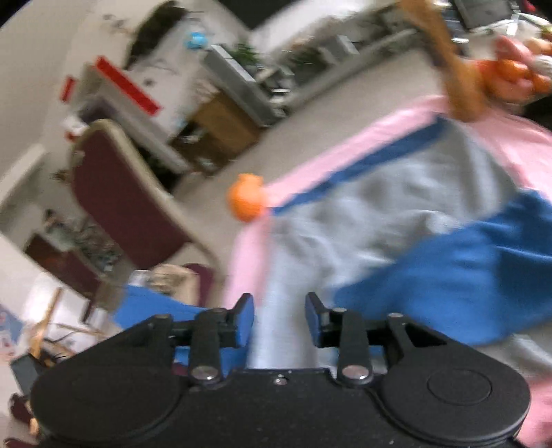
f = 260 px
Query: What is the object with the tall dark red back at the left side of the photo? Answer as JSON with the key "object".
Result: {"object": "chair"}
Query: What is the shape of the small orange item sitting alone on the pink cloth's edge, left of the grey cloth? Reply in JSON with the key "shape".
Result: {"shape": "round"}
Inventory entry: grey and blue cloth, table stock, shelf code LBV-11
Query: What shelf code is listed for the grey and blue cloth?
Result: LBV-11
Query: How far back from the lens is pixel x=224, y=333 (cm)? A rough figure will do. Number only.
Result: 9
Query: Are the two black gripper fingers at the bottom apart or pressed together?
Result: Apart
